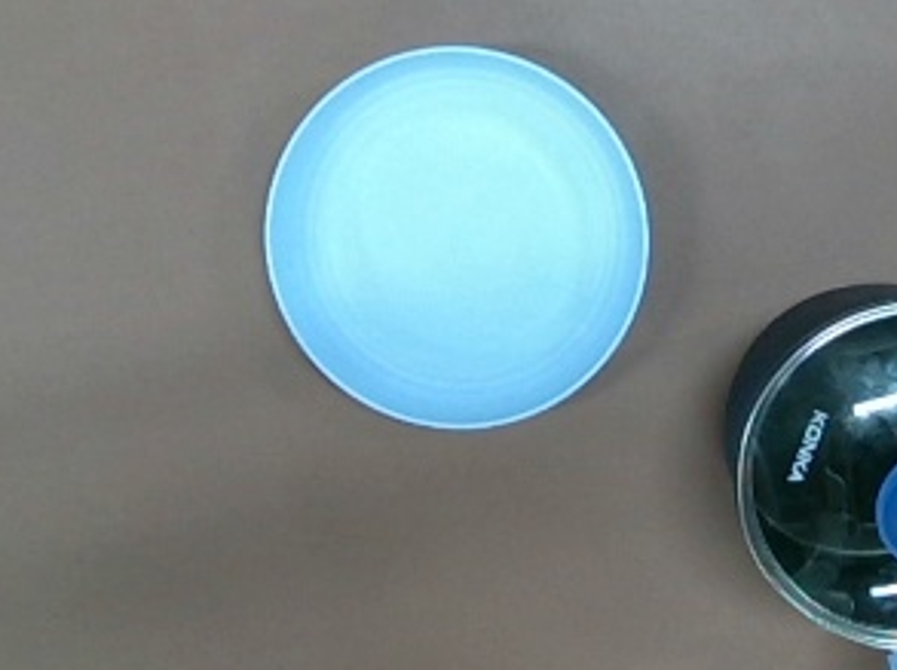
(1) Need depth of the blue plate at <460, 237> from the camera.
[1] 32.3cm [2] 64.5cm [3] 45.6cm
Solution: [2]
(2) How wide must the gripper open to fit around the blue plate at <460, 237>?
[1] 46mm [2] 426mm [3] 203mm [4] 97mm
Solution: [3]
